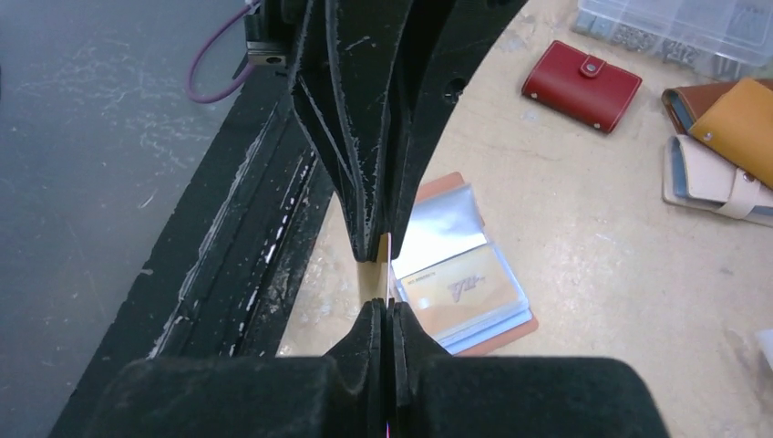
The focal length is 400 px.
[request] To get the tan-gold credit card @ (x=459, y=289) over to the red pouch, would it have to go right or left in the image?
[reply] Right.
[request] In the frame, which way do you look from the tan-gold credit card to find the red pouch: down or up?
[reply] Up.
